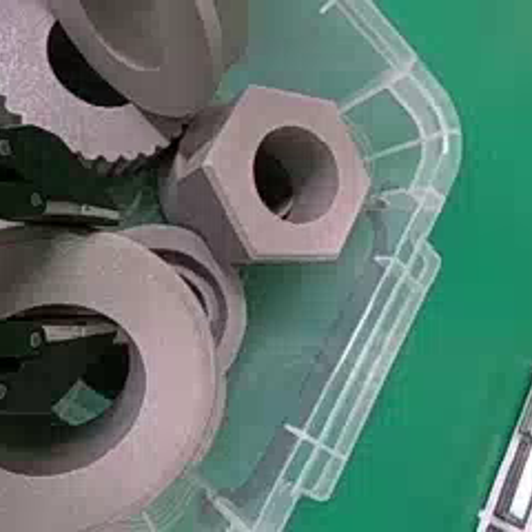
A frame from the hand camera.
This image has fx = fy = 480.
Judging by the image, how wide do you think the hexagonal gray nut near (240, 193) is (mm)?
101 mm
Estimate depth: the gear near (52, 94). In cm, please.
The camera is 23.3 cm from the gear near (52, 94).
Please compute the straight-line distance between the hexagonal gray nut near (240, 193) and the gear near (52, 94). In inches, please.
My estimate is 4.2 in.
